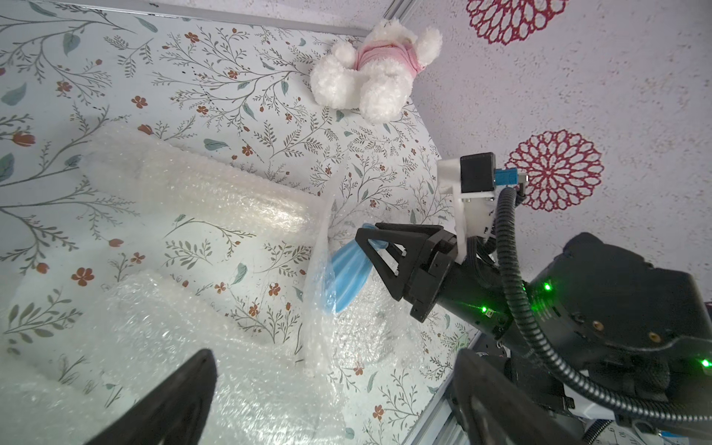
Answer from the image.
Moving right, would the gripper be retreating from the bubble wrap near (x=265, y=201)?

yes

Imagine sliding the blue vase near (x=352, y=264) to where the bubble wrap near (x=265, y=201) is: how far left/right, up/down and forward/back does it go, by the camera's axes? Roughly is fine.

left by 104 mm, then up by 72 mm, then back by 1 mm

